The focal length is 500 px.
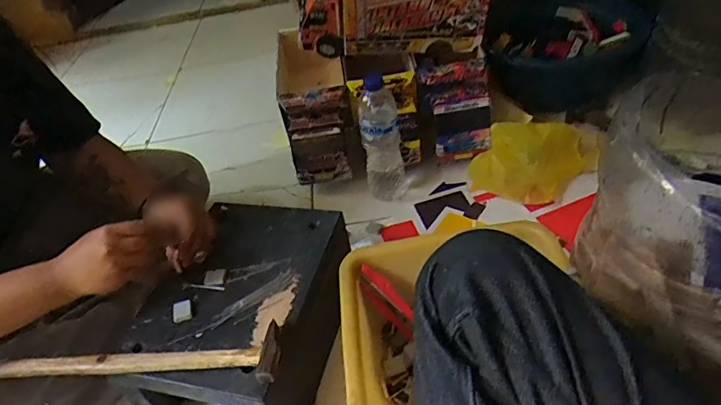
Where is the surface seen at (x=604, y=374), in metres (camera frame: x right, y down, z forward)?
(0.177, 0.125, 0.362)

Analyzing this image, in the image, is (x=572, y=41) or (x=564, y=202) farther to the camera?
(x=572, y=41)

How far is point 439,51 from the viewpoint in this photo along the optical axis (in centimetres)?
92.9

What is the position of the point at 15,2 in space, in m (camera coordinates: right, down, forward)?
(-1.037, -0.604, 1.500)

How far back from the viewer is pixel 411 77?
867 millimetres

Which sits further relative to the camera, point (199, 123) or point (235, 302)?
point (199, 123)

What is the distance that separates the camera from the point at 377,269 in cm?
64.2

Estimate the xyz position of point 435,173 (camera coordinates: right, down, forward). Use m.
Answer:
(0.139, -0.054, 0.920)

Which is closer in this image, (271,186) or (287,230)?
(287,230)

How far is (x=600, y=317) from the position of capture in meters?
0.383

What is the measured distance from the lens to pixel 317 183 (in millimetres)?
920

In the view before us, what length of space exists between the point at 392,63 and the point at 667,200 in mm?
637

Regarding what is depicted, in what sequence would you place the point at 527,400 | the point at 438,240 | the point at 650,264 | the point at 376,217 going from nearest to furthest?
the point at 527,400 → the point at 650,264 → the point at 438,240 → the point at 376,217

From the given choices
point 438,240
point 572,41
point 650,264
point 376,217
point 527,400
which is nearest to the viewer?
point 527,400

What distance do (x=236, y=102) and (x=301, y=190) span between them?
32.7cm

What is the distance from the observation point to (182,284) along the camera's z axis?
2.022ft

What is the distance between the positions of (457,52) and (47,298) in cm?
76.0

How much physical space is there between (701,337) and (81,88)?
1671 mm

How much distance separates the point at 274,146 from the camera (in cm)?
109.5

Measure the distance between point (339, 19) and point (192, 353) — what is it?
61.4cm

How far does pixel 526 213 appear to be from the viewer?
804 millimetres

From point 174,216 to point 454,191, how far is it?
47.4cm

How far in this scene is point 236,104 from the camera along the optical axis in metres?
1.118
